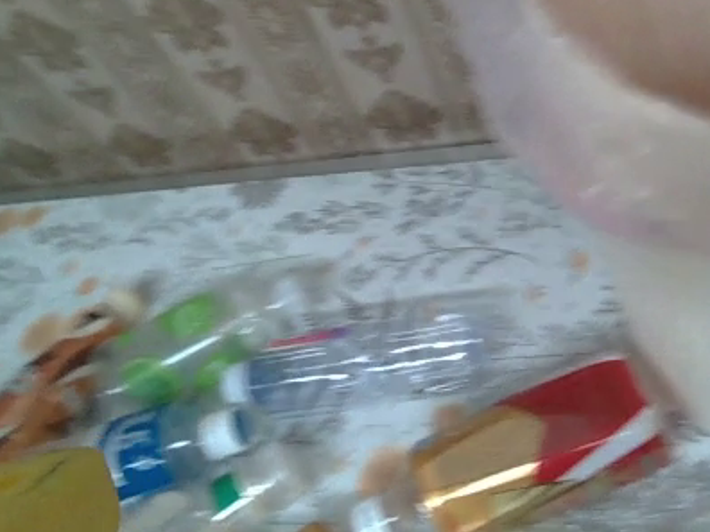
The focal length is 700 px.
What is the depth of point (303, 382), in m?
0.475
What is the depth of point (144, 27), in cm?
56.9
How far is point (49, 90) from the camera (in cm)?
64.4
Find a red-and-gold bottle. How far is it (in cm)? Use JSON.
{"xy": [538, 452], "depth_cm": 37.8}
